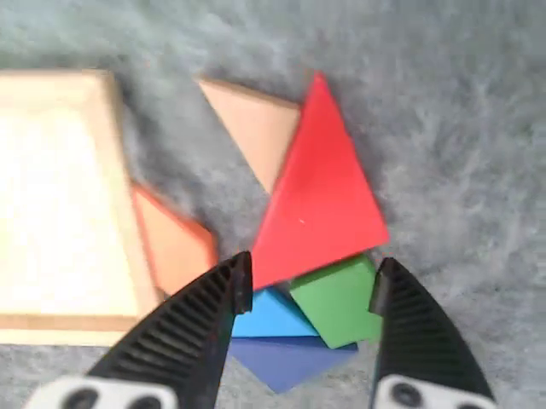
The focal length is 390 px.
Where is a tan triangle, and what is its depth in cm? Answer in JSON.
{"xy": [260, 121], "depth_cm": 12.9}
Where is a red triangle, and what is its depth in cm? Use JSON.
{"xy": [322, 217], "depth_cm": 14.6}
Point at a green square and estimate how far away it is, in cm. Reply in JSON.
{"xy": [333, 294], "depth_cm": 16.4}
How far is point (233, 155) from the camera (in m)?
0.144
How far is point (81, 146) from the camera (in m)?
0.141
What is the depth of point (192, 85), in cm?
13.2
